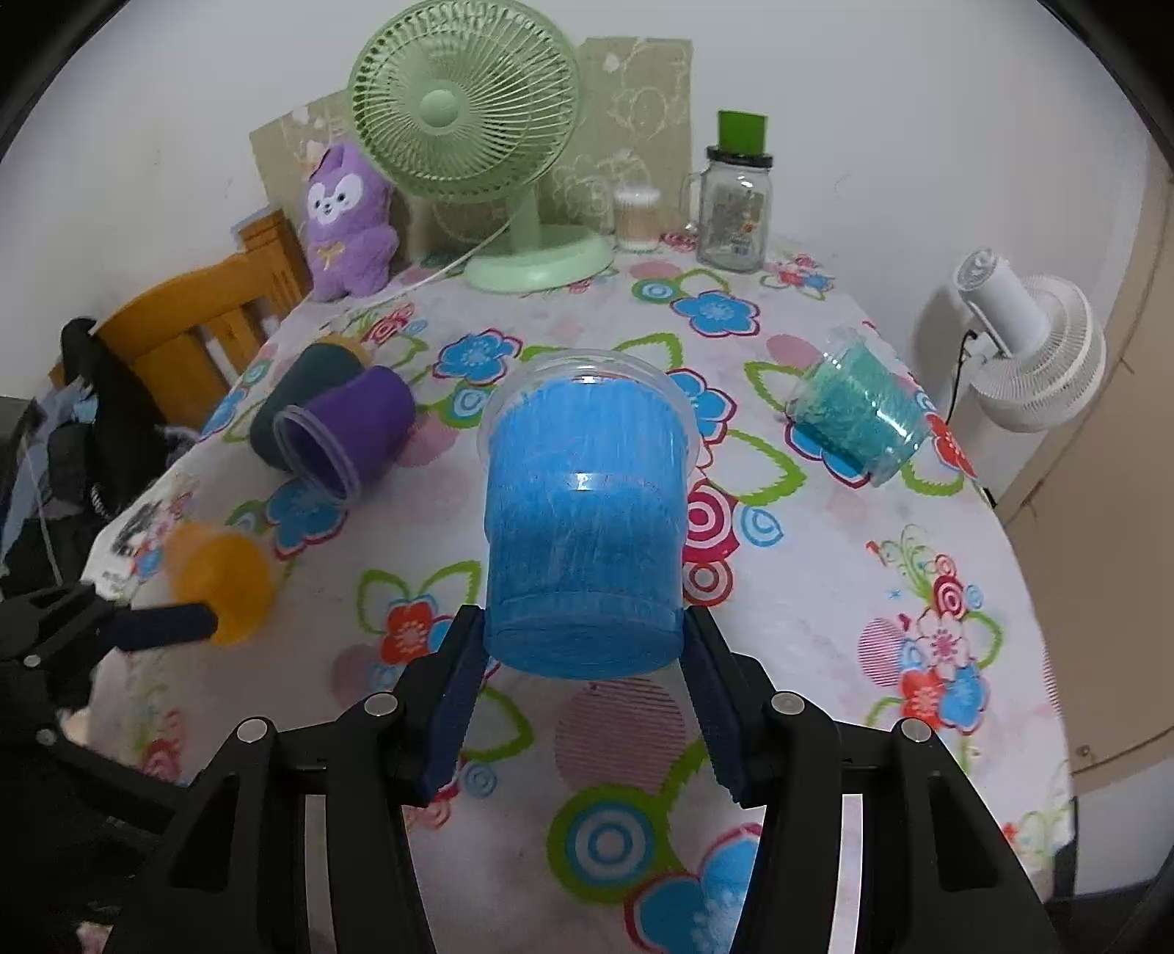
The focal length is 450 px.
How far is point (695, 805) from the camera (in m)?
0.159
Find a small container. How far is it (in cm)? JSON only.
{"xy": [635, 217], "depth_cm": 45.0}
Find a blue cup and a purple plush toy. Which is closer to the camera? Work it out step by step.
Blue cup: pixel (584, 514), depth ≈ 11.0 cm
Purple plush toy: pixel (349, 221), depth ≈ 41.6 cm
Compare the depths: 11.0 < 41.6
Closer: blue cup
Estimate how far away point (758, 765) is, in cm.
6.5
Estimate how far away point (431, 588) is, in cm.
23.4
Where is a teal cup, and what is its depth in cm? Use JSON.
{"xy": [859, 412], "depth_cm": 22.8}
